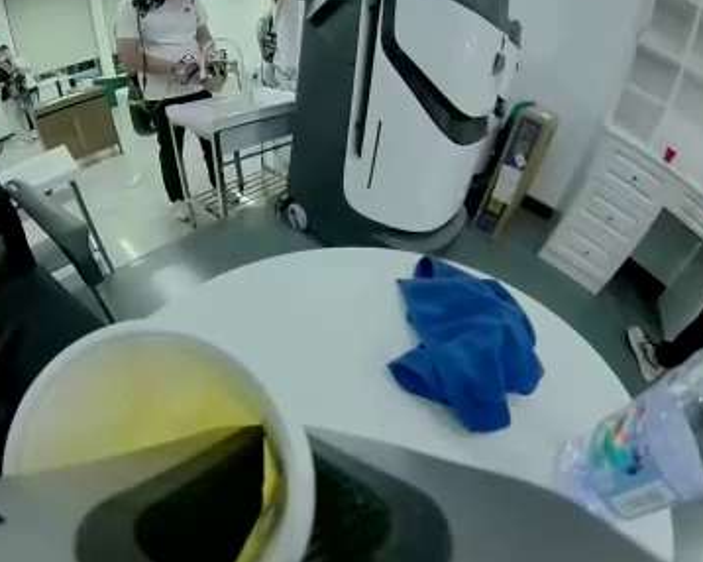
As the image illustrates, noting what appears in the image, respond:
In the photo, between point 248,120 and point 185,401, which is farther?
point 248,120

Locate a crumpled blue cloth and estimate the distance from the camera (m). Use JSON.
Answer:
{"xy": [472, 340], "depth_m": 0.202}

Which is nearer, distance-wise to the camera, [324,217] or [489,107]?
[489,107]

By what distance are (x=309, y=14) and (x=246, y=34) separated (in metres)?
4.959

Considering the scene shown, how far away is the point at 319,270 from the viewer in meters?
0.281

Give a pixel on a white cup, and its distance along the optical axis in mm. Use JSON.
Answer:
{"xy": [122, 409], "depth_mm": 88}

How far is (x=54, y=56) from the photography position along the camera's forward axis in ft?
8.317

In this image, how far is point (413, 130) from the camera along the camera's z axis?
2.837ft

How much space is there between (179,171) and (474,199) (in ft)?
5.431

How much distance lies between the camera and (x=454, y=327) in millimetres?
221

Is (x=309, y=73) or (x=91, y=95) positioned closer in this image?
(x=309, y=73)

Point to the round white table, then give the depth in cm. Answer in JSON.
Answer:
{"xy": [279, 291], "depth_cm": 25.2}

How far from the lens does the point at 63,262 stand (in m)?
0.813

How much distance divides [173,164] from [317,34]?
1.102m

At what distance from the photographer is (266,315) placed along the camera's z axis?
23.1 cm

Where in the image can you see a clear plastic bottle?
[702,409]

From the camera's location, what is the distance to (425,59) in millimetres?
735

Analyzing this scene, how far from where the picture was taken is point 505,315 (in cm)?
21.0

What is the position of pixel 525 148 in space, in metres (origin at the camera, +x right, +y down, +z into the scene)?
(0.819, -0.588, 1.263)

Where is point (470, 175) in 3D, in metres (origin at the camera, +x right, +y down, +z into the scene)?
(0.489, -0.414, 1.169)

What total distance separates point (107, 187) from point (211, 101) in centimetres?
142.6
